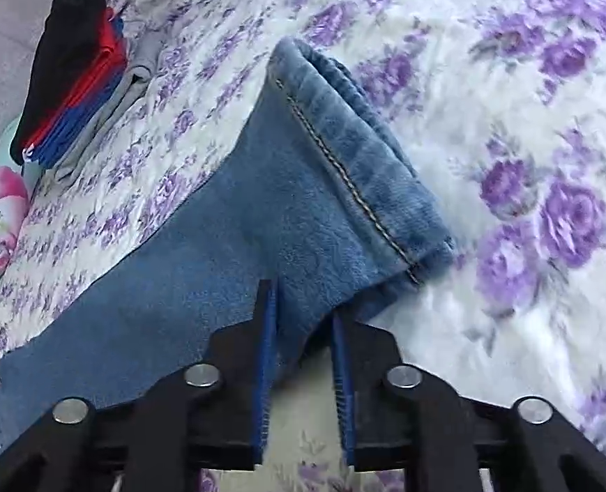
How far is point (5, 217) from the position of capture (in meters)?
0.681

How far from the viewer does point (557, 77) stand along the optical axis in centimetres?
11.0

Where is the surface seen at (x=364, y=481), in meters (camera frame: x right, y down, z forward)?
(0.017, 0.069, 0.110)

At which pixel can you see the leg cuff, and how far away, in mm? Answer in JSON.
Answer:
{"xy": [319, 311], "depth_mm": 125}

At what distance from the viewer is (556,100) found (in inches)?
4.24

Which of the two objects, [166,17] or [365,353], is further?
[166,17]

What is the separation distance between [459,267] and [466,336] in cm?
2.0

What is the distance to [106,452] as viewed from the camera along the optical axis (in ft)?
0.216

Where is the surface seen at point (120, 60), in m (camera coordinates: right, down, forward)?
(-0.252, -0.246, 0.509)

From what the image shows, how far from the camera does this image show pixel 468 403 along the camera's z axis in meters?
0.077

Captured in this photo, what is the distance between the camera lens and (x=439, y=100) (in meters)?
0.143

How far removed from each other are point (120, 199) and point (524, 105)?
14.00 inches

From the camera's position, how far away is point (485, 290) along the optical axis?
4.23 inches

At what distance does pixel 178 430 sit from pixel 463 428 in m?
0.049

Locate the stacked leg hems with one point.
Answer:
(354, 164)

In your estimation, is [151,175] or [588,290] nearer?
[588,290]

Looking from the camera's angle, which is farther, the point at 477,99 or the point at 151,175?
the point at 151,175

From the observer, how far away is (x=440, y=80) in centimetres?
14.7

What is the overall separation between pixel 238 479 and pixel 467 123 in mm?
149
